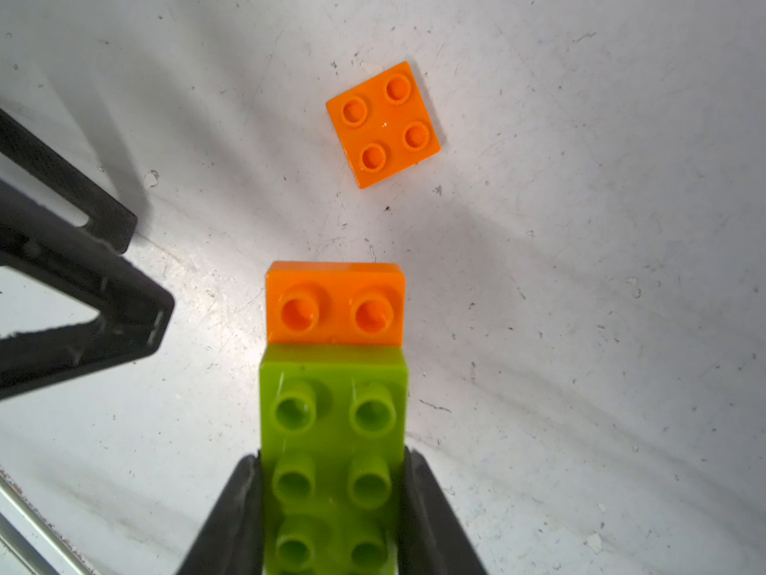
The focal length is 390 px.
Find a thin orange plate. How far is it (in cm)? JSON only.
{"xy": [334, 302], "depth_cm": 8.9}
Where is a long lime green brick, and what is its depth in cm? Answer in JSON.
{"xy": [334, 407], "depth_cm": 8.2}
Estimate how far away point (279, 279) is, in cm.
9.0
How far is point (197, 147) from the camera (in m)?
0.152
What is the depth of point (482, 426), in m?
0.162
